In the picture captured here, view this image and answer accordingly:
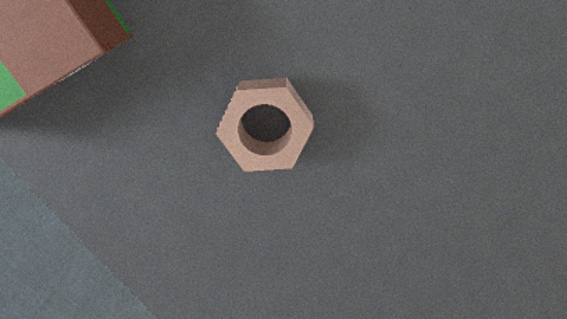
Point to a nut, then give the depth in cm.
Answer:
(257, 149), 28.5 cm

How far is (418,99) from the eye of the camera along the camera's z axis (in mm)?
289

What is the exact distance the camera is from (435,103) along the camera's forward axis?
29.0cm

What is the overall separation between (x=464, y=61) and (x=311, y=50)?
0.073 m

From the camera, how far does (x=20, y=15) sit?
0.232 m

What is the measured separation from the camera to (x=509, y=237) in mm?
313

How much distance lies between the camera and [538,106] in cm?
28.9

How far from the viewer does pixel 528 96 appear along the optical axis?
0.288m

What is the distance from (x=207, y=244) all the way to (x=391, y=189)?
0.098 meters

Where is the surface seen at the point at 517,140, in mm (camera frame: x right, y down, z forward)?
(116, -9, 296)

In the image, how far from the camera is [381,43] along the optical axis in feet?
0.920

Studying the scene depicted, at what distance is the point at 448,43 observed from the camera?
0.280m

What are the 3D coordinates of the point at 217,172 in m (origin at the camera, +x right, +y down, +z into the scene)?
(-0.033, 0.006, 0.303)
